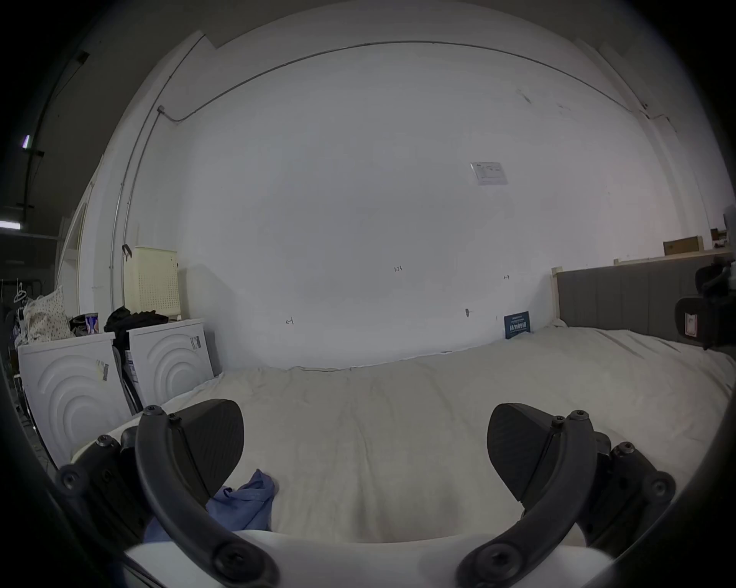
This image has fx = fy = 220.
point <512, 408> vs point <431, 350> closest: point <512, 408>
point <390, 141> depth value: 44.5 inches
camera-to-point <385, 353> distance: 45.1 inches
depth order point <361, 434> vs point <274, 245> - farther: point <274, 245>
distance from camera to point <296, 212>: 47.0 inches
